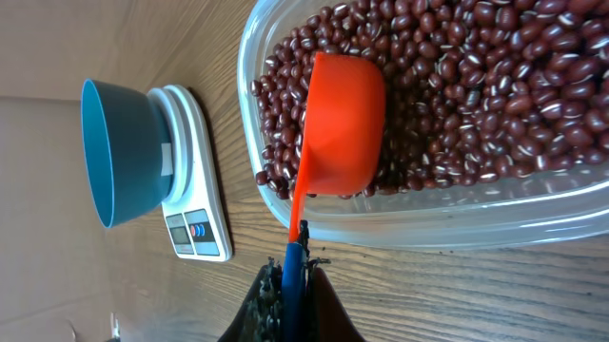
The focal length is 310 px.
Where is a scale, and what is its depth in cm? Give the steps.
Pixel: (193, 214)
Edge pixels: (167, 85), (203, 259)
Span in the image = √((203 - 167)² + (259 - 85)²) = 178 px
True span ≈ 21.4 cm
Depth = focal length × true span / span in the image = 310 × 21.4 / 178 = 37.3 cm
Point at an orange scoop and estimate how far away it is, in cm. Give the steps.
Pixel: (345, 103)
Edge pixels: (301, 146), (378, 157)
Span in the image = √((378 - 301)² + (157 - 146)²) = 78 px
True span ≈ 2.9 cm
Depth = focal length × true span / span in the image = 310 × 2.9 / 78 = 11.5 cm
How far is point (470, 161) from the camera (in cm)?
12.2
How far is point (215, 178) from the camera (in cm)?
34.4
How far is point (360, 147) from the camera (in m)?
0.111
